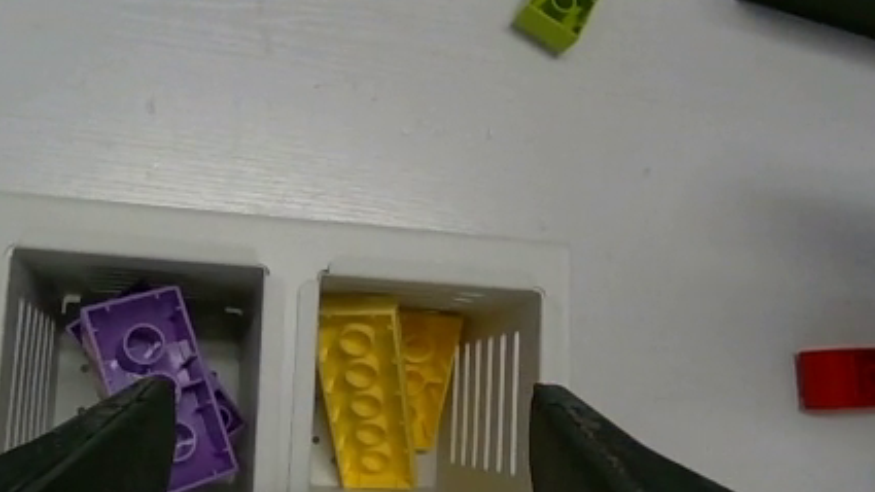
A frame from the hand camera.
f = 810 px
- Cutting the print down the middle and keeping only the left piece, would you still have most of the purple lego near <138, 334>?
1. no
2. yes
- 2
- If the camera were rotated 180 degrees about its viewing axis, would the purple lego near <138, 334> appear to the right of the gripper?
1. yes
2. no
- 1
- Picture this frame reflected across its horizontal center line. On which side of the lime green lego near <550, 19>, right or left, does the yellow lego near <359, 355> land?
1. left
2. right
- 1
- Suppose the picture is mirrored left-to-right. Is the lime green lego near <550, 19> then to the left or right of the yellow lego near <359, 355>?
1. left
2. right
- 1
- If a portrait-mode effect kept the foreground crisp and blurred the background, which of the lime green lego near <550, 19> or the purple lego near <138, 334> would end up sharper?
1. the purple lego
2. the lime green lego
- 1
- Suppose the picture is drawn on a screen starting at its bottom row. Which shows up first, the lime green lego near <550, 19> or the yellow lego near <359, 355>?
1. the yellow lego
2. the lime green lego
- 1
